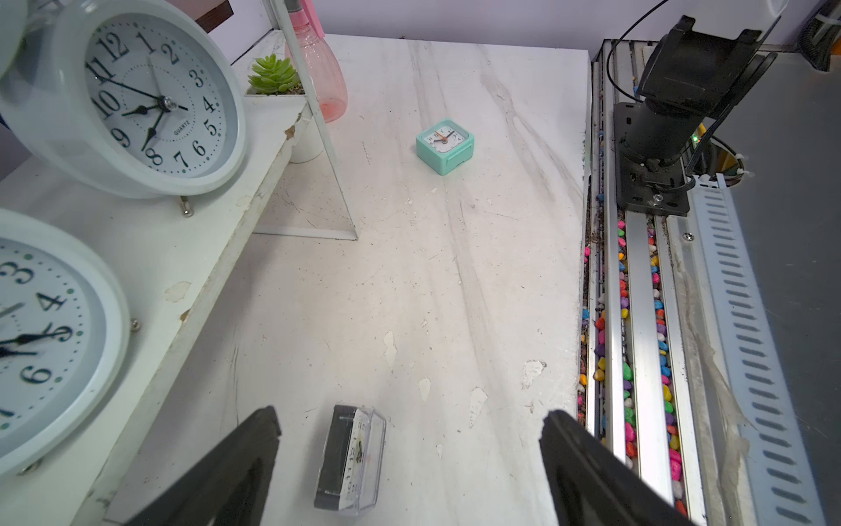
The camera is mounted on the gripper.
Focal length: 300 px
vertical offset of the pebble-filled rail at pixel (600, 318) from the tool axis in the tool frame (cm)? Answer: 9.8 cm down
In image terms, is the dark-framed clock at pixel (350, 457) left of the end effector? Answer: yep
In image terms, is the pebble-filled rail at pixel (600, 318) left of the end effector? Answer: nope
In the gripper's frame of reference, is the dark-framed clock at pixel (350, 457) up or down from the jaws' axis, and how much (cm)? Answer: 11.2 cm down
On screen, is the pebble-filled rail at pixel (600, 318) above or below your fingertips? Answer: above
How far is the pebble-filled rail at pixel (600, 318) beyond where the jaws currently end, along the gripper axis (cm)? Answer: 18.1 cm
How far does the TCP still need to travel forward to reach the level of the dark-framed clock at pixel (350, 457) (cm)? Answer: 5.8 cm
